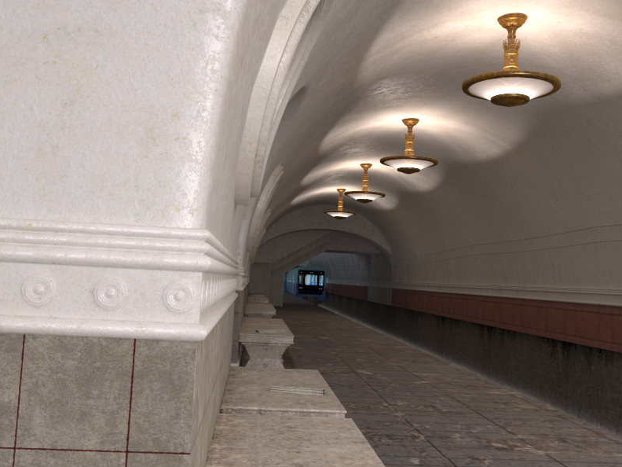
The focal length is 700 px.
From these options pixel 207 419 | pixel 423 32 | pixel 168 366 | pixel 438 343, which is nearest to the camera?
pixel 168 366

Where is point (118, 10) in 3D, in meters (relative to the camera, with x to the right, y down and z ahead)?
(-0.46, -0.53, 1.64)

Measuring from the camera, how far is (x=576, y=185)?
10858mm

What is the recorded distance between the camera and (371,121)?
1195 centimetres

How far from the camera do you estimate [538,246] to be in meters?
13.2

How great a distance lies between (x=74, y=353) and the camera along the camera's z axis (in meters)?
1.61

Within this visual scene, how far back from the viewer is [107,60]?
165 cm

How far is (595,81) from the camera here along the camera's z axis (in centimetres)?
836

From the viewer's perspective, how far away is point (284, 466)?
2327mm

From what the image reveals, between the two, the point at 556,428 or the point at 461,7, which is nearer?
the point at 556,428

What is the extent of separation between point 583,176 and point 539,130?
0.96m

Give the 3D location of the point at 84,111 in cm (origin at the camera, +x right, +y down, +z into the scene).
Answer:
(-54, -29, 165)

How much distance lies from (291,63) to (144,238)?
235cm

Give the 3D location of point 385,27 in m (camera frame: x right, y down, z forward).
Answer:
(0.70, -1.94, 6.53)

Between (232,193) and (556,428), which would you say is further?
(556,428)

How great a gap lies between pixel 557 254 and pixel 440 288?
8030mm

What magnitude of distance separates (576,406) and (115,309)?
11674 mm

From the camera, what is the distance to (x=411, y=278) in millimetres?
23998

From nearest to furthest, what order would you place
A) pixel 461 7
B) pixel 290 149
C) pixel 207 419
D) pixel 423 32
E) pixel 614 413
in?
pixel 207 419
pixel 461 7
pixel 423 32
pixel 290 149
pixel 614 413

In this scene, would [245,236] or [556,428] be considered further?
[245,236]

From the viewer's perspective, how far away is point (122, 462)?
1604mm

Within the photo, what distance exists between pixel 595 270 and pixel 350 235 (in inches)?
713

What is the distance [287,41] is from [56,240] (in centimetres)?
149
